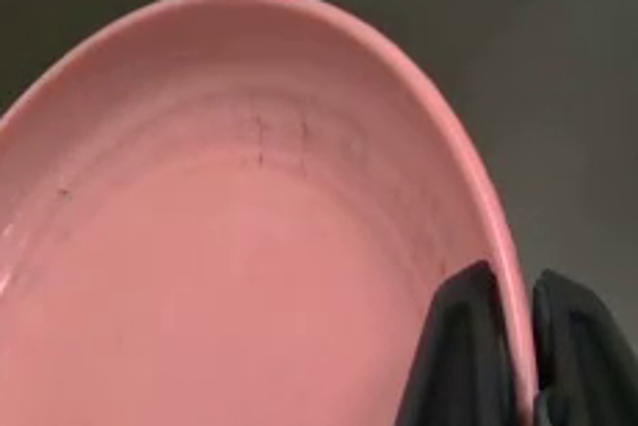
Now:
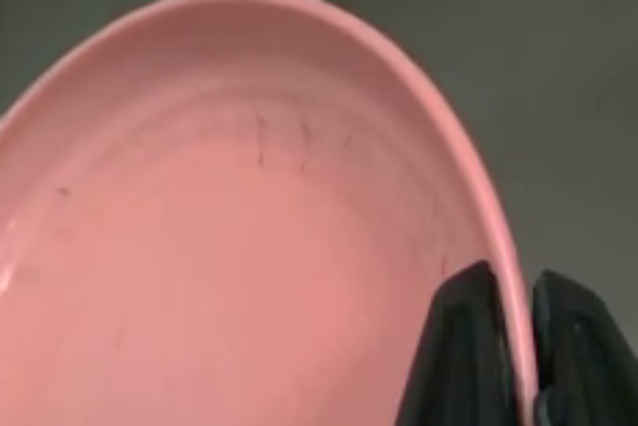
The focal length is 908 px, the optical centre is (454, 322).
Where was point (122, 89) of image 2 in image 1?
moved
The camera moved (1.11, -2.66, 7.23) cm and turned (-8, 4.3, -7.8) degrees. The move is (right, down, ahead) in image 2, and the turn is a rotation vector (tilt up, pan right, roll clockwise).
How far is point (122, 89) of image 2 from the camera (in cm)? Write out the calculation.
Same point in image 1: it moved, so can't triangulate
Depth ≈ 16.3 cm
